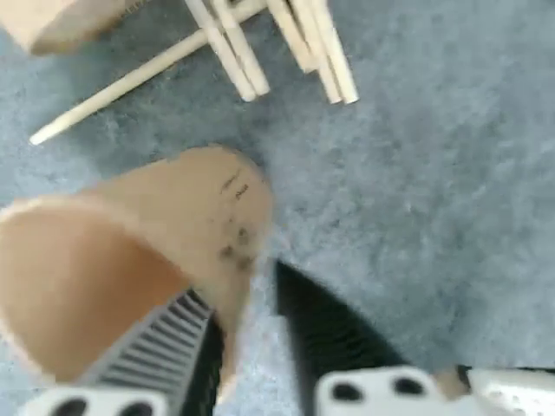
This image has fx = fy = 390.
**Question:** 30 cm — is the point at (x=406, y=140) closer than that to the camera?
[A] Yes
[B] No
**Answer:** A

**Question:** Check: the point at (x=445, y=121) nearer than 8 cm to camera?
[A] Yes
[B] No
**Answer:** B

**Question:** From the camera, how far is the point at (x=190, y=334)?
[A] 6.4 cm
[B] 9.3 cm
[C] 13.6 cm
**Answer:** B

**Question:** From the point at (x=190, y=334), how far is the point at (x=406, y=140)?
[A] 17.1 cm
[B] 25.4 cm
[C] 11.6 cm
**Answer:** C

**Question:** Can you tell me whether the point at (x=307, y=30) or the point at (x=284, y=197) is closer to the camera?
[A] the point at (x=307, y=30)
[B] the point at (x=284, y=197)
**Answer:** A

